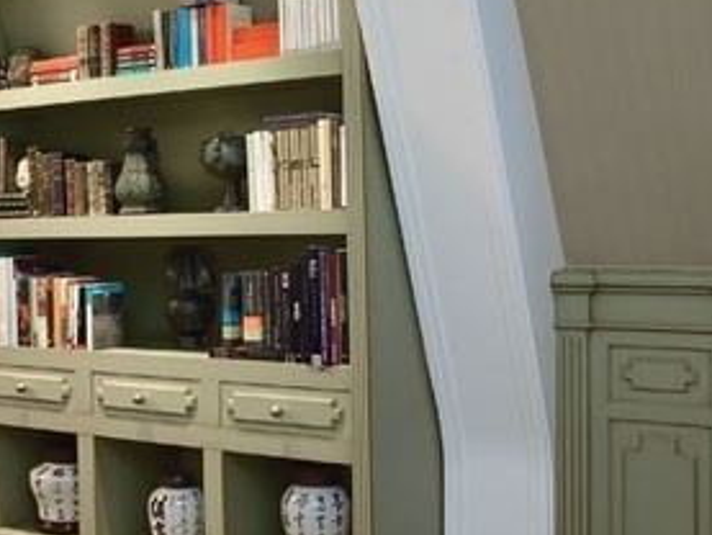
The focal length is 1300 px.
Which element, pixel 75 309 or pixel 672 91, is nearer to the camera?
pixel 672 91

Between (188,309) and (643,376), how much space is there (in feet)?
4.14

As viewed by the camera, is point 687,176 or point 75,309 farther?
point 75,309

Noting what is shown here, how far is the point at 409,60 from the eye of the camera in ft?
10.4

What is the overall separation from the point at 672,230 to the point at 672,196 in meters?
0.09

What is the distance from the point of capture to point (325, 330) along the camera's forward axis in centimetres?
336

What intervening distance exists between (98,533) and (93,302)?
2.25 ft

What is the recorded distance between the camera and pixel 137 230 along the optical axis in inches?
143

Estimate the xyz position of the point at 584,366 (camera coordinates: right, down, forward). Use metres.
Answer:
(0.58, 0.25, 3.44)

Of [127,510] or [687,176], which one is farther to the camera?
[127,510]

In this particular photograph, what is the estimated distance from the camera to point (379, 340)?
332cm

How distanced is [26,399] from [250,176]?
1060mm

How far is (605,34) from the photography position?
311 centimetres

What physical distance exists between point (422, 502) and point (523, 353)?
50 centimetres

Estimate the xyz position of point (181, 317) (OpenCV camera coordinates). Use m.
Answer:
(-0.51, 0.15, 3.75)

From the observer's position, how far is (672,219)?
10.8 ft

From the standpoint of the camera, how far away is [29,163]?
12.9 feet

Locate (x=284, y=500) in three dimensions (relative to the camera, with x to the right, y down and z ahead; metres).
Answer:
(-0.20, 0.64, 3.57)

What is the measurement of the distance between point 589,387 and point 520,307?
28cm

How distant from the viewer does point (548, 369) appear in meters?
3.46

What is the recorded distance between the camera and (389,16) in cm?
314
